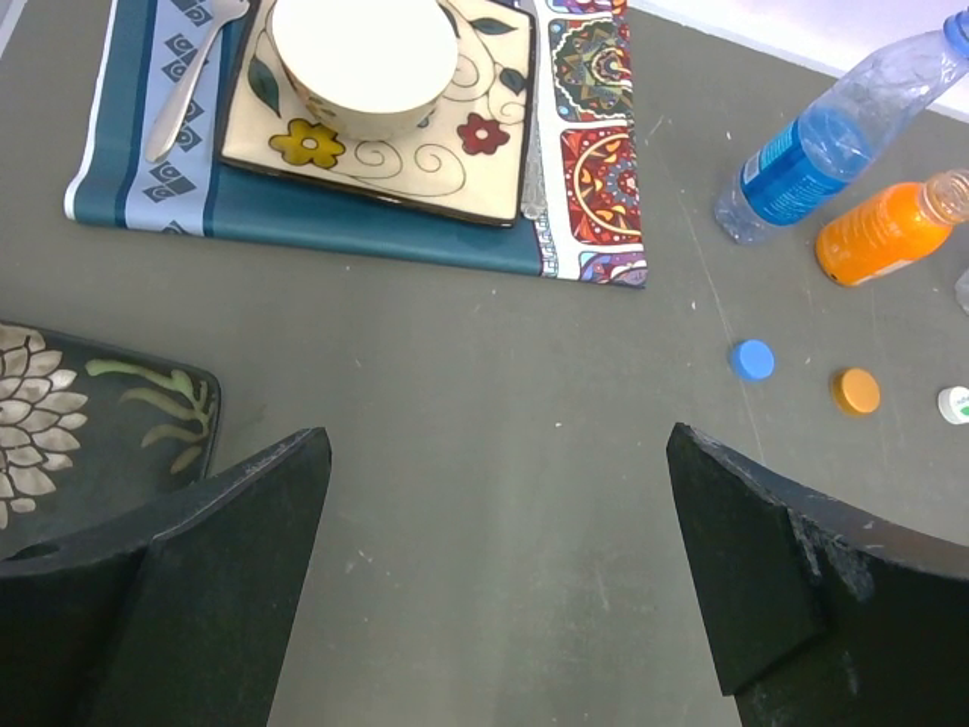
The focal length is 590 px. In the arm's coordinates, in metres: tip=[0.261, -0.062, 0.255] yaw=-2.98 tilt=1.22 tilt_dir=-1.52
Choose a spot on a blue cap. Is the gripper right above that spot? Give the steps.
Blue cap: pixel (751, 359)
Spot straight below the gripper: (387, 518)
Gap right in the image: about 0.279 m
Gap up in the image: about 0.128 m
Image right, in the arm's axes = (cos(yaw), sin(yaw)) = (cos(-2.98), sin(-2.98)) = (-0.987, -0.161)
Image up, in the arm's axes = (-sin(yaw), cos(yaw)) = (0.161, -0.987)
Move = gap right * image right + gap up * image up = 0.279 * (-0.987, -0.161) + 0.128 * (0.161, -0.987) = (-0.255, -0.171) m
New position = tip + move = (0.261, -0.062) + (-0.255, -0.171) = (0.006, -0.233) m
Length of the move = sqrt((-0.255)^2 + (-0.171)^2) = 0.307 m
Lined up (within 0.02 m)? 0.307 >= 0.02, so no
